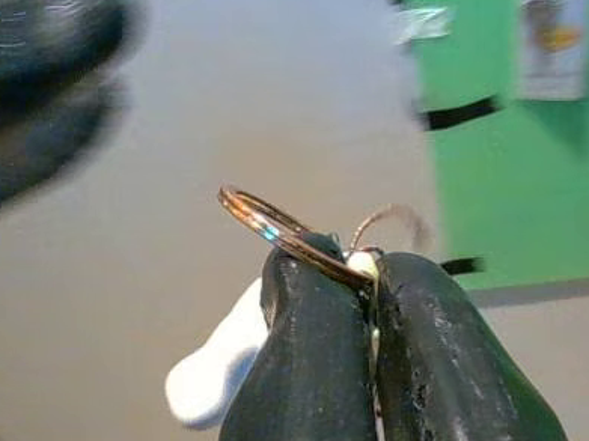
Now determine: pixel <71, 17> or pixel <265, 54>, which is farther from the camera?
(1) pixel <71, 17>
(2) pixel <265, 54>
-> 2
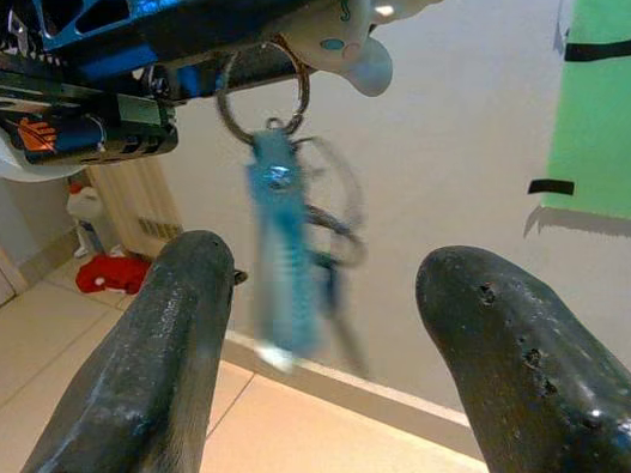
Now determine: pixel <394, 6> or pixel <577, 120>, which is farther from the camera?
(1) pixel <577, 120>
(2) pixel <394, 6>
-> 1
